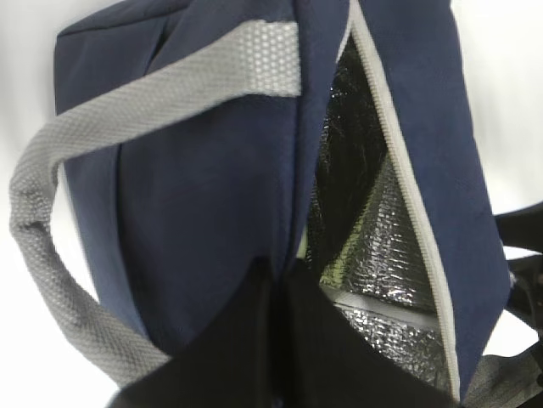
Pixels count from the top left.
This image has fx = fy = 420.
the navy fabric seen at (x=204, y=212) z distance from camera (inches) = 5
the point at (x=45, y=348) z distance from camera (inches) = 11
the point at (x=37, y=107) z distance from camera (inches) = 10
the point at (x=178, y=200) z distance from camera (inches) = 6
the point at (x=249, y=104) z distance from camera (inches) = 4
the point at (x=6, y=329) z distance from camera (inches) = 10
